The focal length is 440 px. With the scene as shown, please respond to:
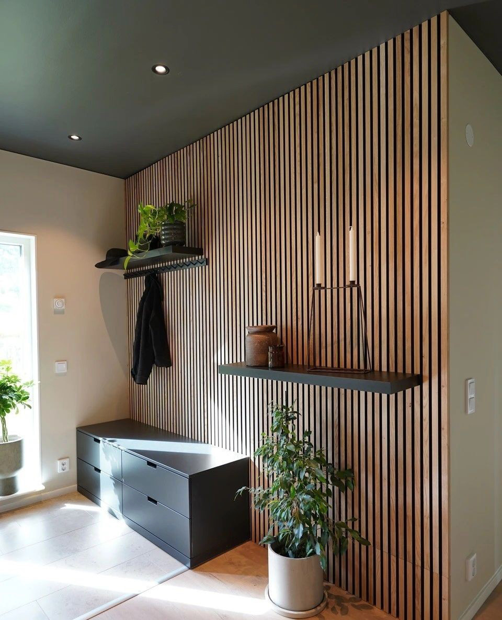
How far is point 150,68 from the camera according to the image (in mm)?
2254

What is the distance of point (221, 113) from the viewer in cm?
278

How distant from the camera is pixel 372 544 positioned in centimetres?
212

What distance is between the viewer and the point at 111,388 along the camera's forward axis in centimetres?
396

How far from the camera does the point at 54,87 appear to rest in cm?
243

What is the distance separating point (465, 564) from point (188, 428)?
1986mm

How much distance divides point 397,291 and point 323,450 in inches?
37.0

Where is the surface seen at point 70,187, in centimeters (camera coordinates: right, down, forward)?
(-153, -104, 373)

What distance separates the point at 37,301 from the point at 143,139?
1.52m

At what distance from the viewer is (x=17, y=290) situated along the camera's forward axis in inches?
139

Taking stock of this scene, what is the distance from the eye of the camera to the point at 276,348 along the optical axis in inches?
92.4

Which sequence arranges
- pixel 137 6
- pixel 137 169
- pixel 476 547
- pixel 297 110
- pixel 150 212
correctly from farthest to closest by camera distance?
pixel 137 169, pixel 150 212, pixel 297 110, pixel 476 547, pixel 137 6

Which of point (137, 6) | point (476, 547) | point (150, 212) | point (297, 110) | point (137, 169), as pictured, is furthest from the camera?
point (137, 169)

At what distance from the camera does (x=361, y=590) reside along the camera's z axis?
85.7 inches

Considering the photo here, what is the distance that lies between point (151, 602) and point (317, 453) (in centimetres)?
111

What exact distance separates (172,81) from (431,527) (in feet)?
8.33

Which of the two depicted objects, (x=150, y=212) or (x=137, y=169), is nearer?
(x=150, y=212)

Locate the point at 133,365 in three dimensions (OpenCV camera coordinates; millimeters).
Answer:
(-989, 472, 3701)

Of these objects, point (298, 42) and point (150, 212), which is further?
point (150, 212)

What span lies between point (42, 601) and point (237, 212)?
2416 millimetres

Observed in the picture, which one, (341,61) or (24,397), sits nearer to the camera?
(341,61)

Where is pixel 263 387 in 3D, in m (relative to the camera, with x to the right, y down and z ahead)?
(0.08, 0.47, 2.69)

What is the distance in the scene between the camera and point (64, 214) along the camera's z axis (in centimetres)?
368
